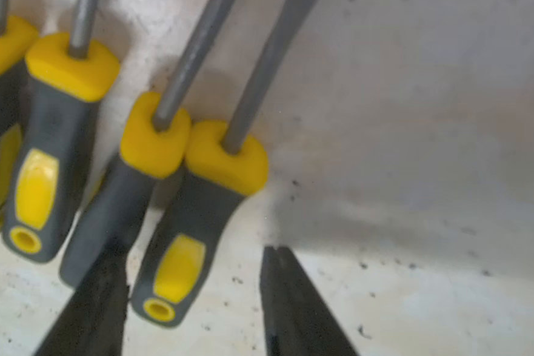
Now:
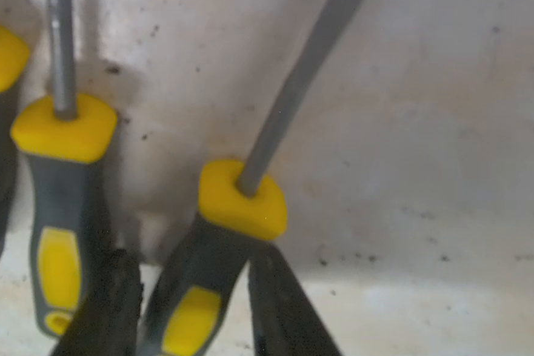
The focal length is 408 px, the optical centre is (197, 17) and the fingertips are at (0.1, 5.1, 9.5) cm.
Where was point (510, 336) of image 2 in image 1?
out of view
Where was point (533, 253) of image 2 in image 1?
out of view
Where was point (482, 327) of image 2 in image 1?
[525, 344]
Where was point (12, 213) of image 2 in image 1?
[85, 195]
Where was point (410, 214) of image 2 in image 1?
[452, 228]
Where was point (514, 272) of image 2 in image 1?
out of view
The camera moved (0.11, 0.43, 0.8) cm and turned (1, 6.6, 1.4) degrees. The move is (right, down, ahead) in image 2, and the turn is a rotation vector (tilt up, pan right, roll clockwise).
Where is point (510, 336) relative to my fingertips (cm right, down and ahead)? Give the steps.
In image 1: out of view, so can't triangulate
Estimated depth ~ 9.5 cm
Right of the camera ~ 7.3 cm
Down from the camera ~ 6.9 cm
Offset = (right, down, depth) - fingertips = (7.3, 6.9, 9.5) - (0.1, 5.1, 9.5) = (7.2, 1.8, 0.0) cm
Between the fingers? no
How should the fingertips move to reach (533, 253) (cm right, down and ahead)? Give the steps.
In image 1: out of view, so can't triangulate
Estimated depth ~ 8.3 cm
Right of the camera ~ 6.9 cm
Down from the camera ~ 4.5 cm
Offset = (right, down, depth) - fingertips = (6.9, 4.5, 8.3) - (0.1, 5.1, 9.5) = (6.8, -0.6, -1.2) cm
Between the fingers? no
